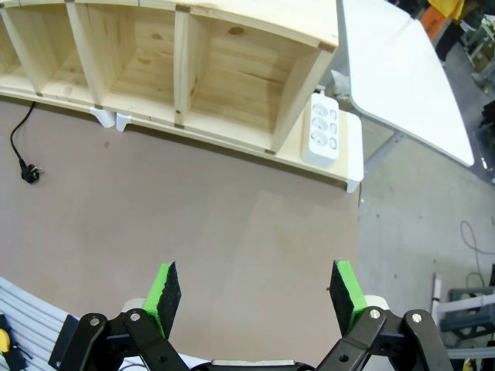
Input: After turning this image a quarter turn counterclockwise, is the white power strip at 320,135 above or below the plug at 29,173?
Options: above | below
Output: above
Input: Does a tool sliding straight from the white power strip at 320,135 to the plug at 29,173 move toward the image's left edge?
Options: no | yes
Output: yes
